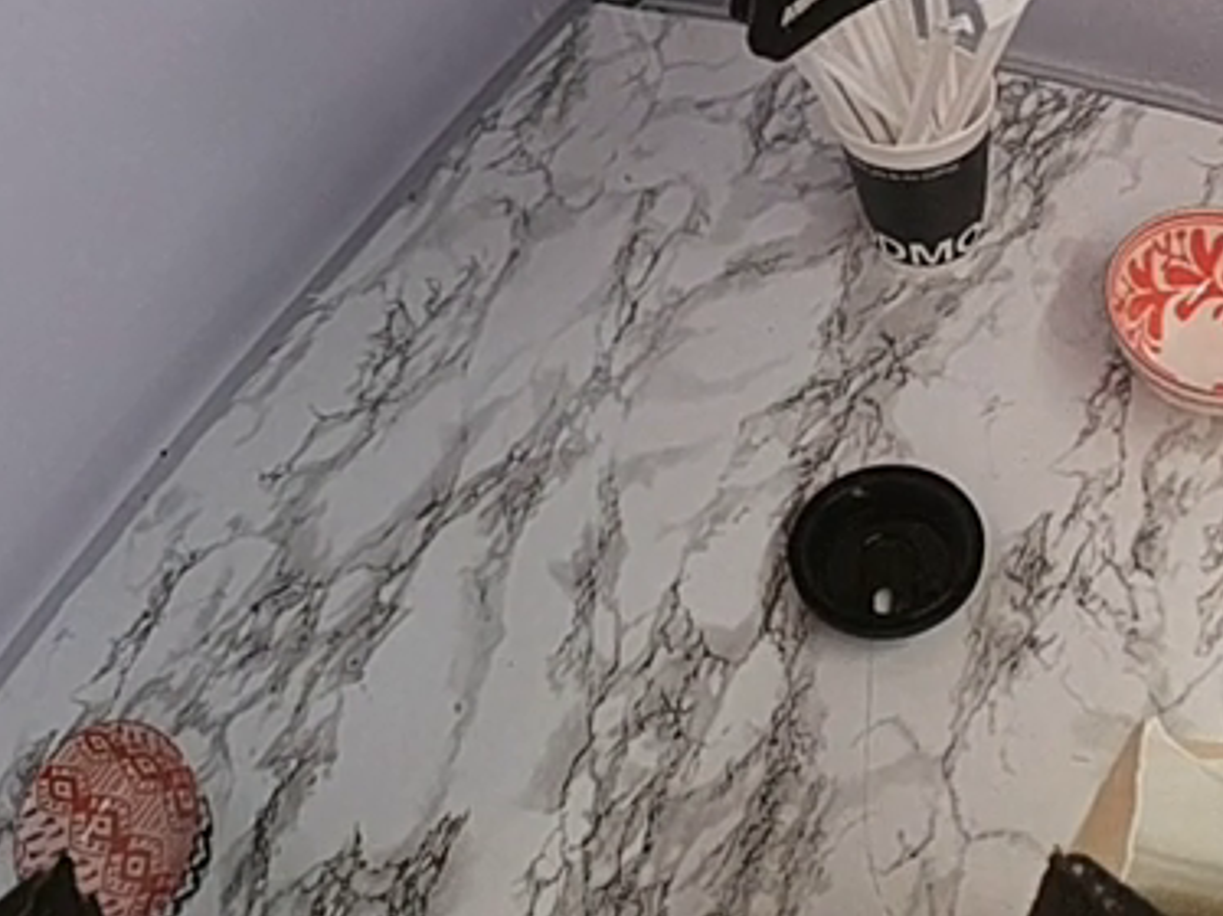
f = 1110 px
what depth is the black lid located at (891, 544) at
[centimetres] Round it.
49 centimetres
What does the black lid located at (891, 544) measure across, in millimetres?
88 millimetres
